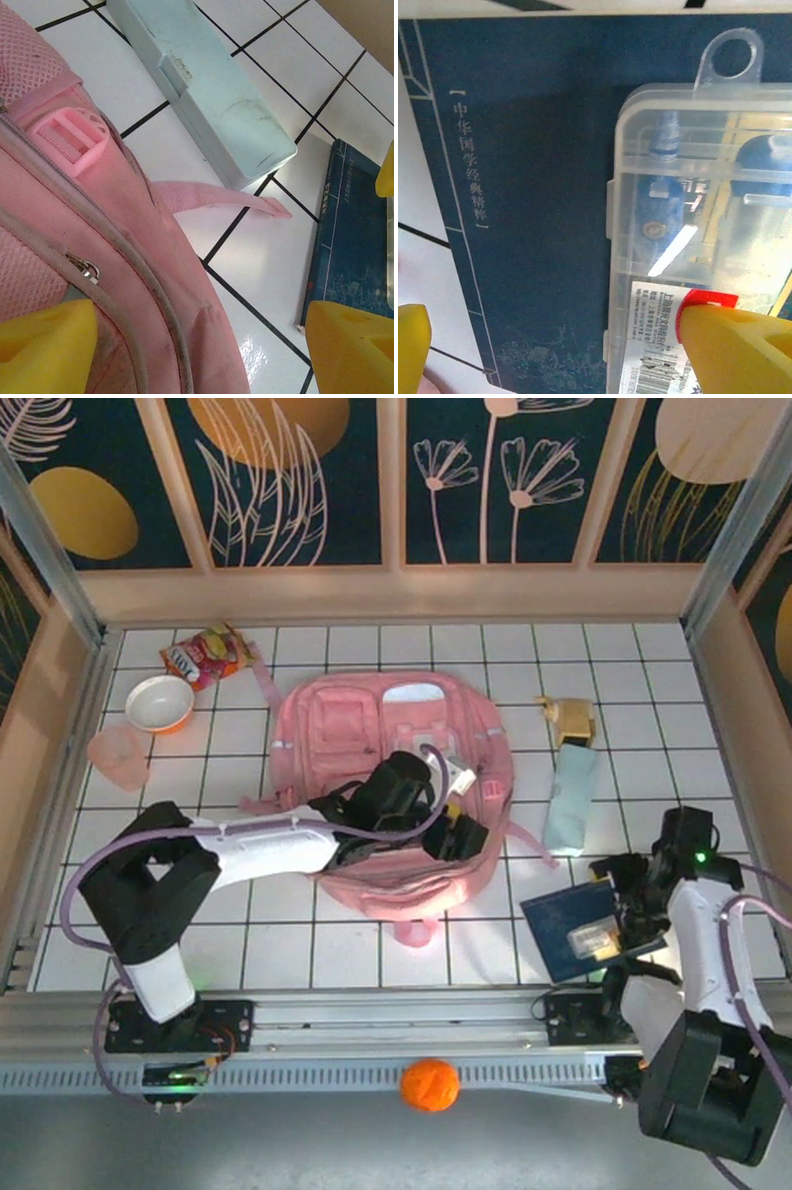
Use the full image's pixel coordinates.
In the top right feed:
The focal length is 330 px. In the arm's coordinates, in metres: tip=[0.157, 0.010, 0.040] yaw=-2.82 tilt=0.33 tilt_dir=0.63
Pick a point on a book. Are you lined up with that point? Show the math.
Book: at (534, 189)
Going straight down, the gripper lands at: (577, 264)
Offset right in the image ≈ -0.014 m
Offset up in the image ≈ 0.028 m
Image right, in the arm's axes = (cos(yaw), sin(yaw)) = (cos(-2.82), sin(-2.82)) = (-0.949, -0.316)
Image up, in the arm's axes = (-sin(yaw), cos(yaw)) = (0.316, -0.949)
Move = offset right × image right + offset up × image up = -0.014 × (-0.949, -0.316) + 0.028 × (0.316, -0.949) = (0.022, -0.022) m
Target = tip + move = (0.157, 0.010) + (0.022, -0.022) = (0.179, -0.012) m
Distance to move = √(0.022² + (-0.022)²) = 0.031 m
Lined up (within 0.02 m)? 0.031 ≥ 0.02, so no
